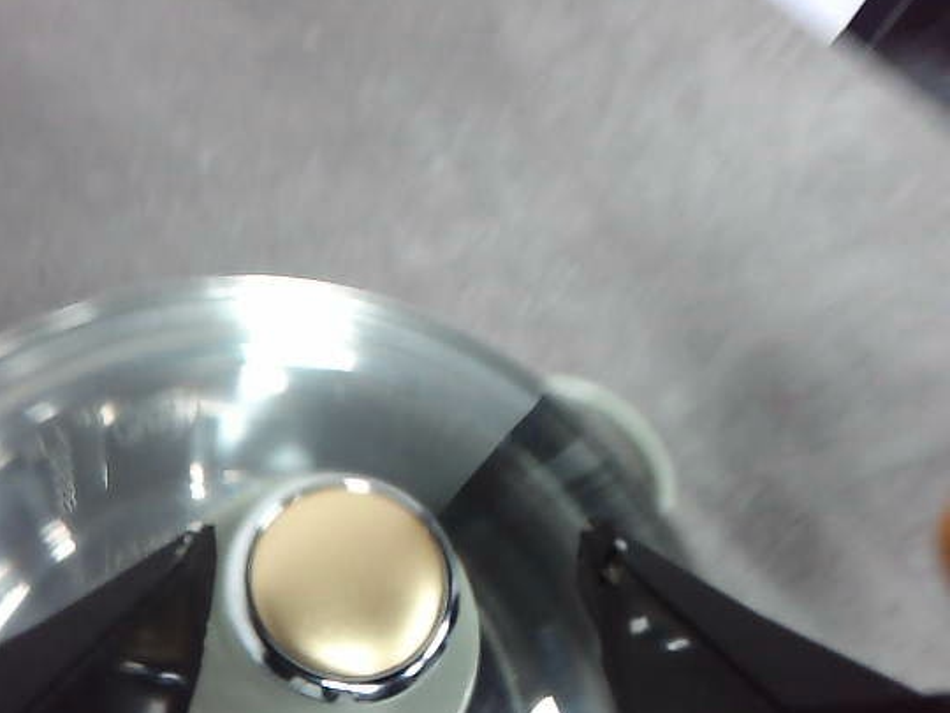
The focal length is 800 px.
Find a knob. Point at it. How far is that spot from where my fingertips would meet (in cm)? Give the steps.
Where the fingertips would meet: at (400, 548), depth: about 13.3 cm
Knob: at (349, 583), depth: about 15.7 cm
Forward = object depth - fingertip depth = 15.7 - 13.3 = 2.4 cm
Right of the fingertips: about -1.0 cm
Down from the fingertips: about 1.2 cm
Total distance = sqrt(forward^2 + right^2 + down^2) = sqrt(2.4^2 + (-1.0)^2 + 1.2^2) = 2.9 cm
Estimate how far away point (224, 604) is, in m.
0.151
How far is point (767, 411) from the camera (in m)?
0.492
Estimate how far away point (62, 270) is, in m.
0.417
